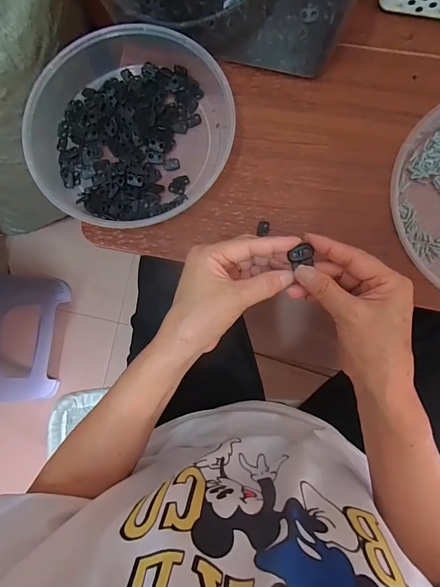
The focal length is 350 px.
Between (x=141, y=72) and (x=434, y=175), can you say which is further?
(x=141, y=72)

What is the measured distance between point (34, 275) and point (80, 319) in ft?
0.614

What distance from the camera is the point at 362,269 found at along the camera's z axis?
285mm

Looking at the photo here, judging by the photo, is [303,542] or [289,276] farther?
[289,276]

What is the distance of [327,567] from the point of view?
21.5cm

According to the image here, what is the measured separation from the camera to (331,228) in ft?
1.294

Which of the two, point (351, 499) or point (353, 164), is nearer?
point (351, 499)

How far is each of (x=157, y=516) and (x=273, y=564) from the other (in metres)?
0.080

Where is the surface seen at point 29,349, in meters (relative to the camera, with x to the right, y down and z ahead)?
(-0.451, 0.132, 0.835)

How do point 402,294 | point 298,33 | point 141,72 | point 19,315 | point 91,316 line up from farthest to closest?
point 91,316 > point 19,315 > point 141,72 > point 298,33 > point 402,294

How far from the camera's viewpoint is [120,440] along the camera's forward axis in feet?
1.018

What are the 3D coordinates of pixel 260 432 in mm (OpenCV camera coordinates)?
(45, 153, 389)

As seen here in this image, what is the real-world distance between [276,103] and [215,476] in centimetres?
40.7

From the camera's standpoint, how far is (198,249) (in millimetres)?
291

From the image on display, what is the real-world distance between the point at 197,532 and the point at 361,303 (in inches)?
7.73

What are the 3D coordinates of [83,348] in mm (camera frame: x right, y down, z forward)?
(-360, 144, 937)

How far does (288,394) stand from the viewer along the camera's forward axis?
92.5cm

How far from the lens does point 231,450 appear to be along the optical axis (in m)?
0.322

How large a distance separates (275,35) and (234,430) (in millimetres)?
428

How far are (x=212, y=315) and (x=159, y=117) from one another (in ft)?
0.873

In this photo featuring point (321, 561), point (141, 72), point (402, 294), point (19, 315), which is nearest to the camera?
point (321, 561)

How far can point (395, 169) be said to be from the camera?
1.181ft

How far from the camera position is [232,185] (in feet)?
1.331
